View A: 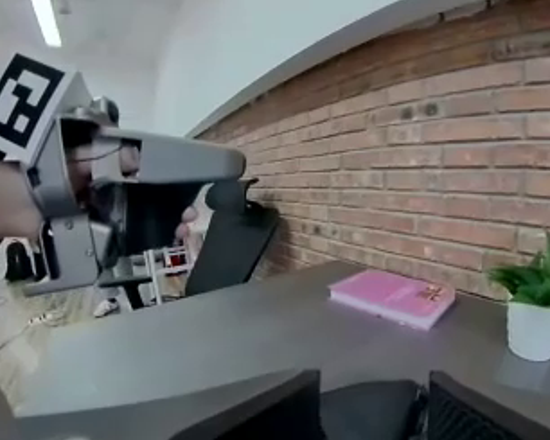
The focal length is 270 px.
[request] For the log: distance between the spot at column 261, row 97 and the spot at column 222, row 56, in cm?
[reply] 37.3
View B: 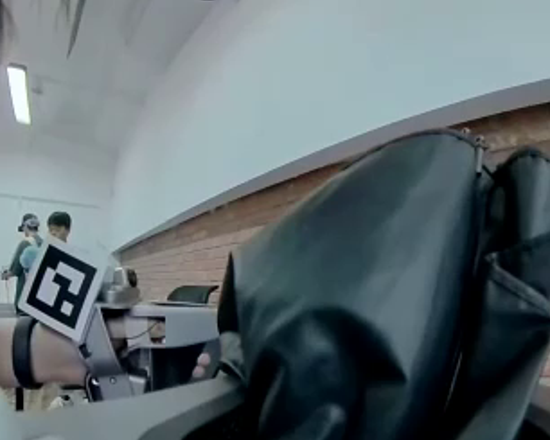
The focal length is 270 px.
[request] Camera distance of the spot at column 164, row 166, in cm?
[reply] 196.7
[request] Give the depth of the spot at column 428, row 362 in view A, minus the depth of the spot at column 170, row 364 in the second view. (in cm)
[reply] 4.9
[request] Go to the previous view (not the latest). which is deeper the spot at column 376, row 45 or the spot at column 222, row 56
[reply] spot at column 222, row 56
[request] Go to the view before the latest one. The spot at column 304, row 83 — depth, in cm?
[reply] 97.6
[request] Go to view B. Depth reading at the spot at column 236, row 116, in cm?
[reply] 116.3
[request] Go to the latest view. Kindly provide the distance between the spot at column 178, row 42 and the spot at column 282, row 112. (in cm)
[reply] 224.6
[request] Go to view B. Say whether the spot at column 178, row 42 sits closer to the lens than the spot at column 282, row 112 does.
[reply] No
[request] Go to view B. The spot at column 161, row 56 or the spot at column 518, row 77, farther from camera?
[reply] spot at column 161, row 56
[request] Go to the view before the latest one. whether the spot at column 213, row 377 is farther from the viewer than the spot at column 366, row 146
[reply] No
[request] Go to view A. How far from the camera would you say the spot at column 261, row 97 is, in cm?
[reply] 128.8
